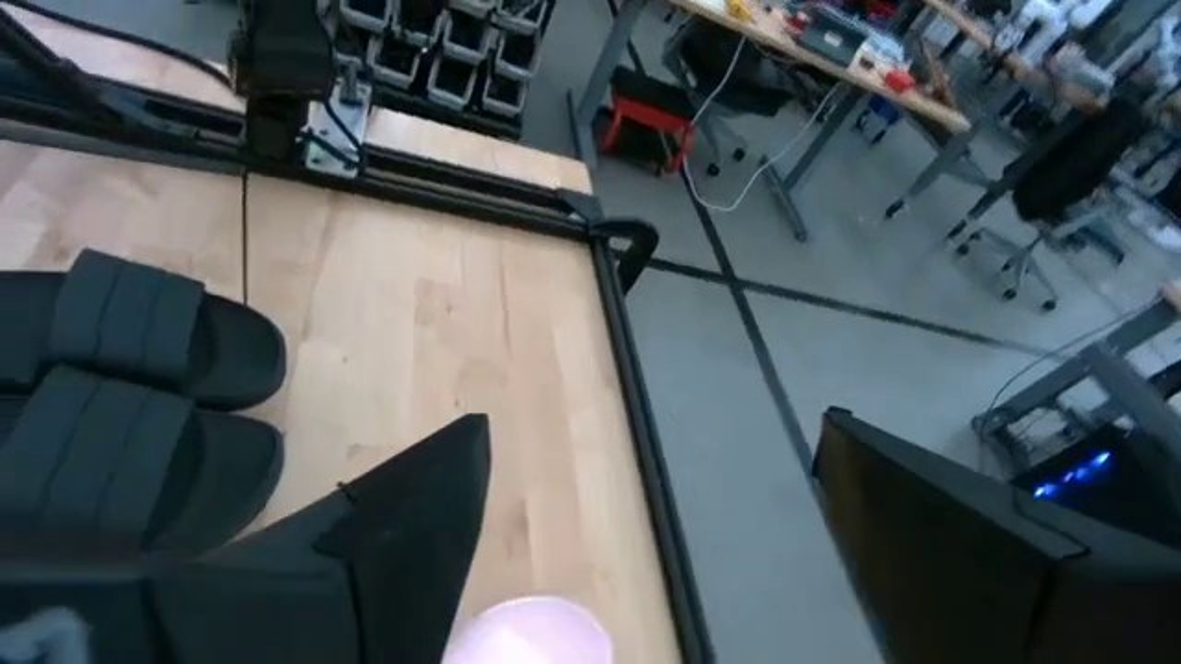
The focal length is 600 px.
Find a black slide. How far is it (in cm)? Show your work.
Pixel: (137, 473)
Edge pixels: (130, 548), (145, 388)
Apparent span = √((145 − 130)² + (548 − 388)²) = 161 px
Real span ≈ 8.7 cm
Depth = focal length × real span / apparent span = 600 × 8.7 / 161 = 32.4 cm
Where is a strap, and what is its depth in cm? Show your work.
Pixel: (130, 305)
Edge pixels: (112, 371), (138, 263)
Apparent span = √((138 − 112)² + (371 − 263)²) = 111 px
Real span ≈ 6.8 cm
Depth = focal length × real span / apparent span = 600 × 6.8 / 111 = 36.8 cm
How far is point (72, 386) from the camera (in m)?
0.322
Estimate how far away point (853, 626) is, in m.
1.552
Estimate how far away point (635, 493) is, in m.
0.534
